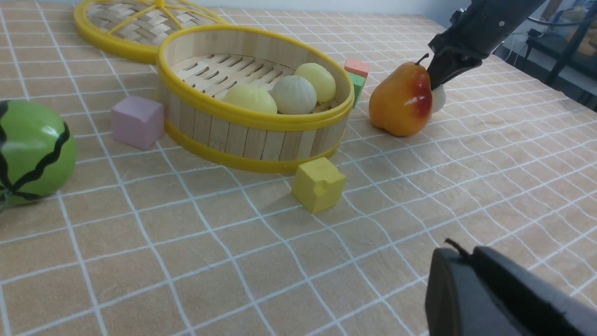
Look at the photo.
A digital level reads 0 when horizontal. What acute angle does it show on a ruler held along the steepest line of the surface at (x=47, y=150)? 60 degrees
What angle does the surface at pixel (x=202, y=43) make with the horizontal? 86 degrees
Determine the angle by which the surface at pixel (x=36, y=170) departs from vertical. 9 degrees
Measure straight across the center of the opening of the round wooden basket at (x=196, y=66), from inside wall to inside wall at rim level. 21.8 cm
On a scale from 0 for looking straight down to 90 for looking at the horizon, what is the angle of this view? 56 degrees
